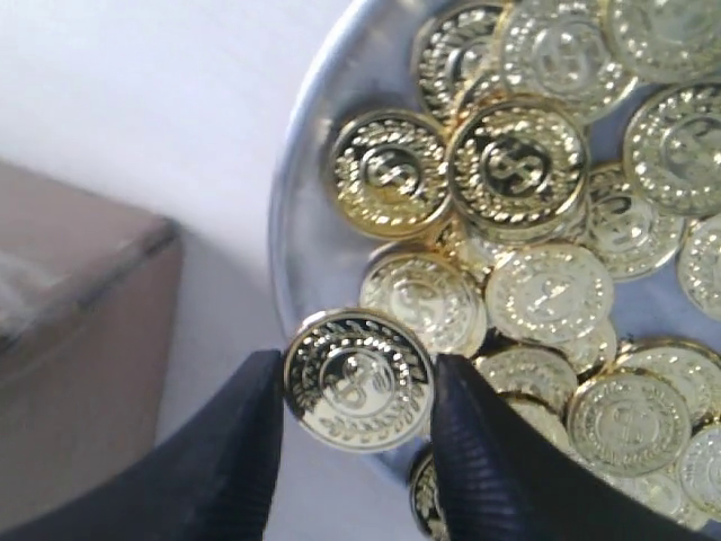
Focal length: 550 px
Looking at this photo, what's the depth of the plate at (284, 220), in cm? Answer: 15.5 centimetres.
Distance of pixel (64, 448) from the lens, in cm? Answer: 14.4 centimetres.
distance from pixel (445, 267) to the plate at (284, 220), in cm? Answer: 4.7 centimetres.
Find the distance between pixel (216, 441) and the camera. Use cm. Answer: 8.0 centimetres.
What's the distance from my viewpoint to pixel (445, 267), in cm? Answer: 15.7 centimetres.
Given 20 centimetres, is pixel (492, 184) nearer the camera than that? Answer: Yes.
